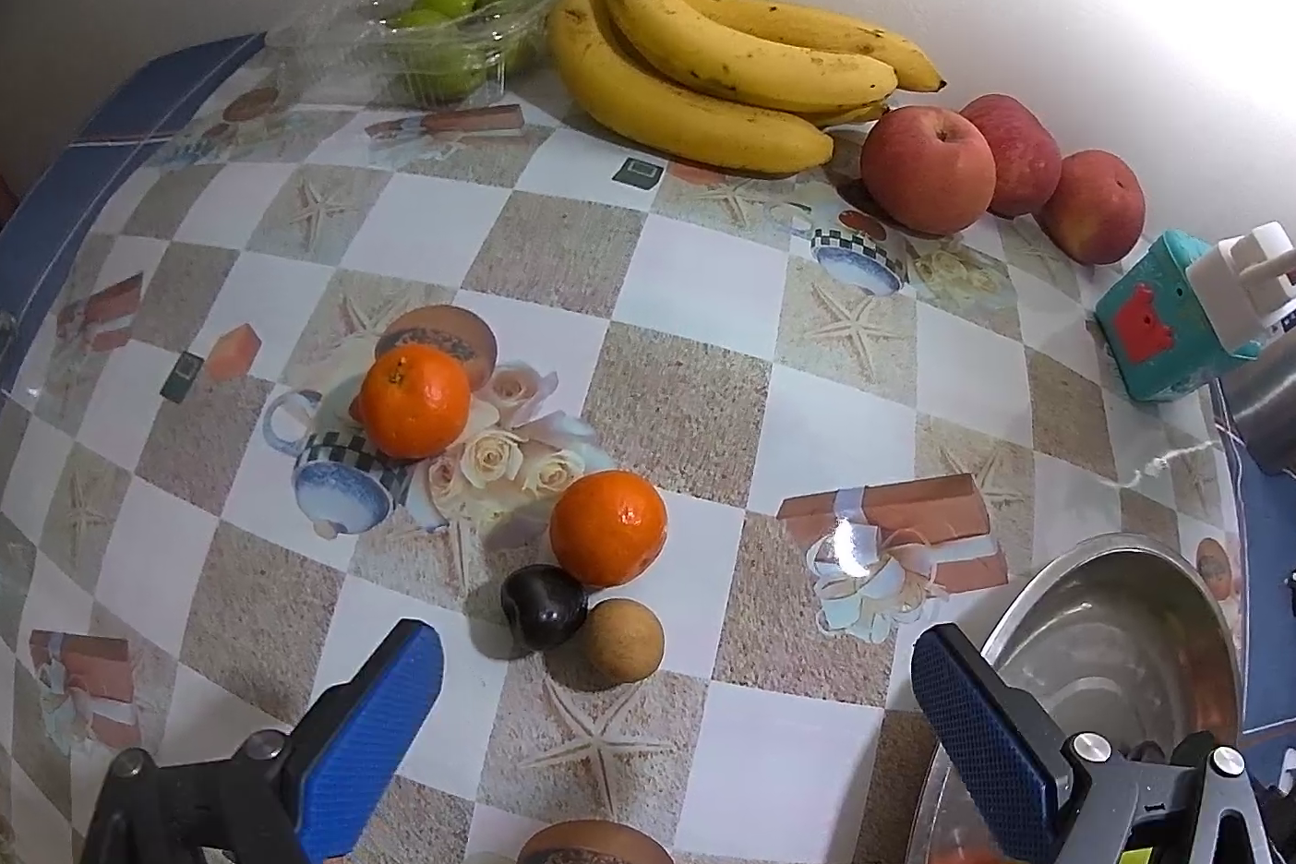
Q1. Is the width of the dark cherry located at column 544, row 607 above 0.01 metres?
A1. yes

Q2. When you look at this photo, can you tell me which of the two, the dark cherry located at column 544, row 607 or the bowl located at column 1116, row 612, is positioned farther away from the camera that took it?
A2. the bowl

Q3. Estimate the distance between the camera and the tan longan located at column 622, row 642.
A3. 0.159 metres

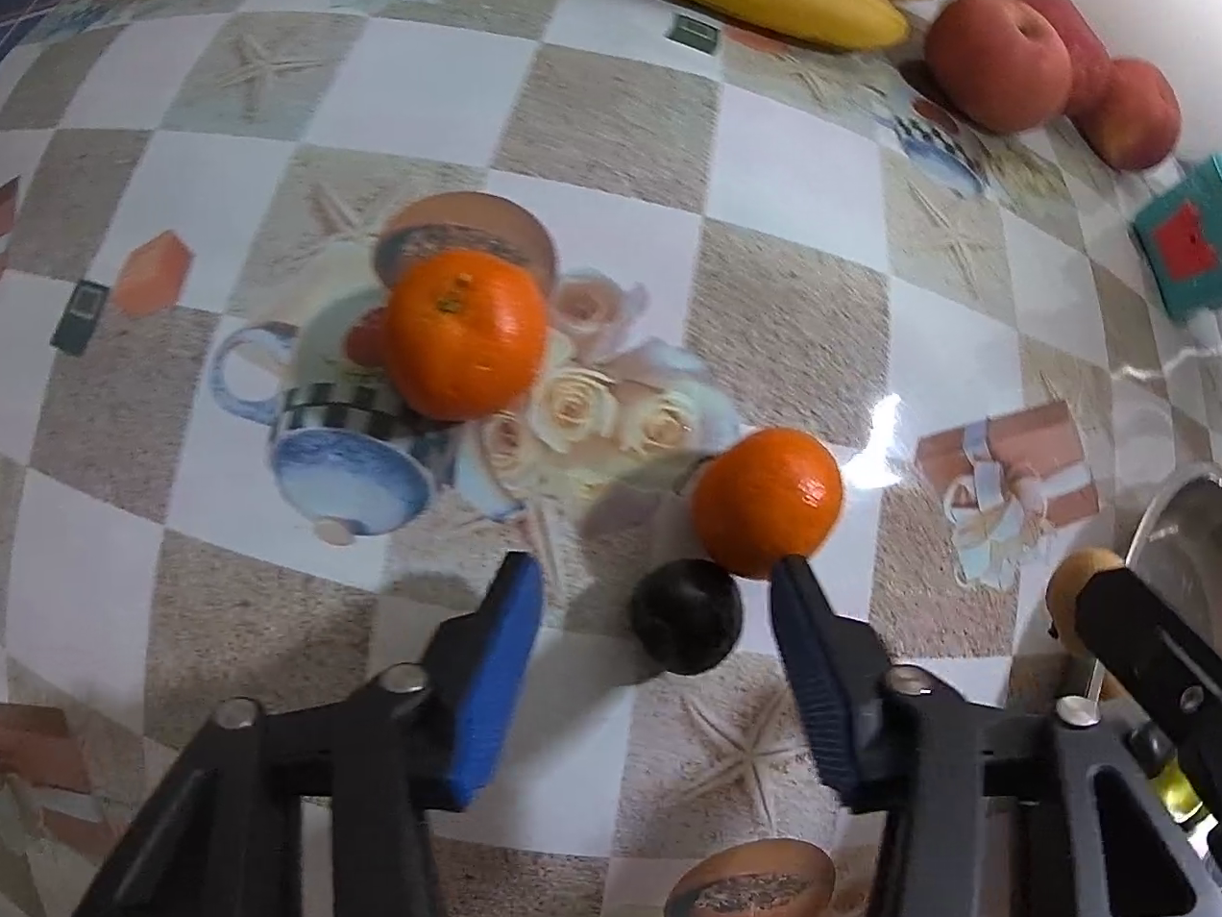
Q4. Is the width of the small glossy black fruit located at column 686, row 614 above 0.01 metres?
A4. yes

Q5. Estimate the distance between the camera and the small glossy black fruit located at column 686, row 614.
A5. 0.125 metres

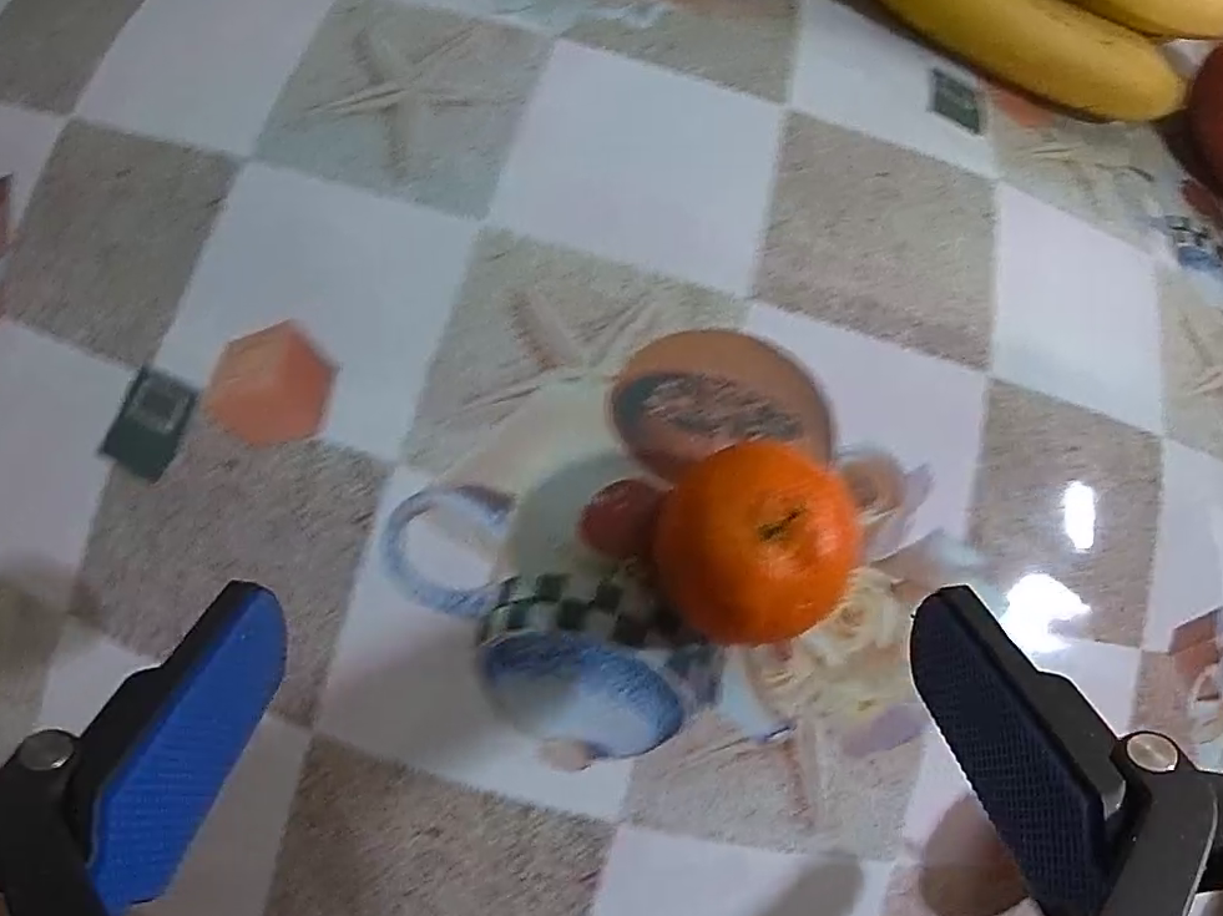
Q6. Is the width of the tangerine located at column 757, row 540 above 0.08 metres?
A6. no

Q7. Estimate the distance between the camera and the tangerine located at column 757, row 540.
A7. 0.130 metres

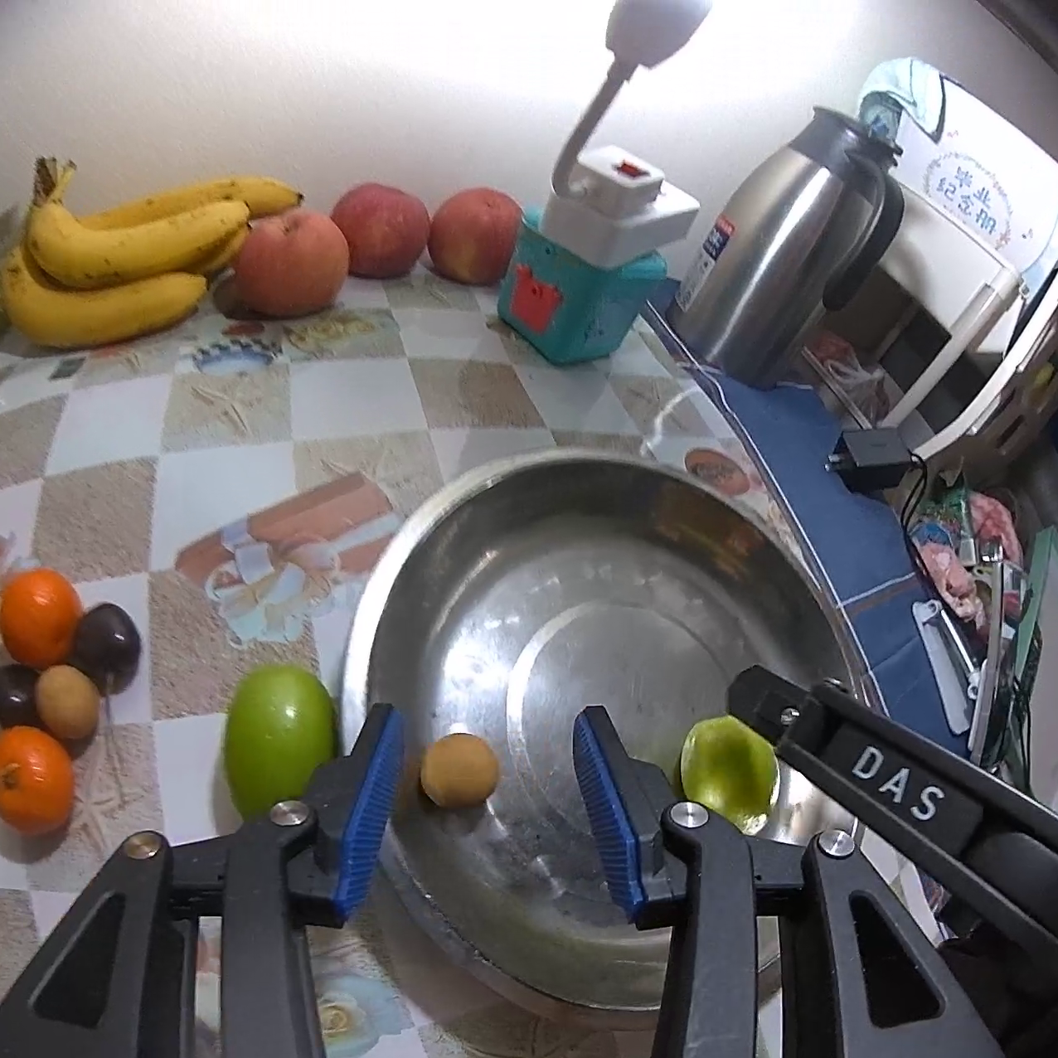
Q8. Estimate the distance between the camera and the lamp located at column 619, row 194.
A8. 0.187 metres

